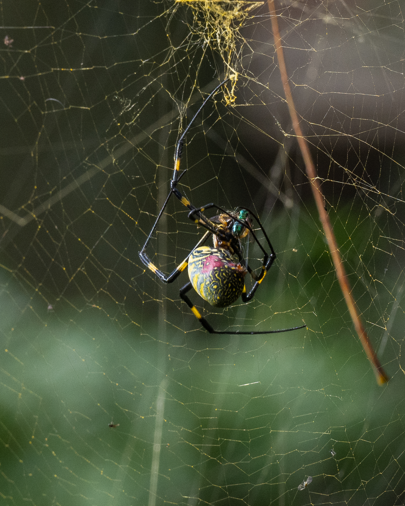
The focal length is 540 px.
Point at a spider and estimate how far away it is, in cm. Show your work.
Pixel: (218, 259)
Edges: (192, 119), (236, 332)
Size in pixels = √((236 - 192)² + (332 - 119)²) = 217 px
Real size ≈ 7.0 cm
Depth = focal length × real size / size in pixels = 540 × 7.0 / 217 = 17.4 cm
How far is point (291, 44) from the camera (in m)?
0.191
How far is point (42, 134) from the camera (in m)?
0.226
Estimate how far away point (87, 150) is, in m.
0.234
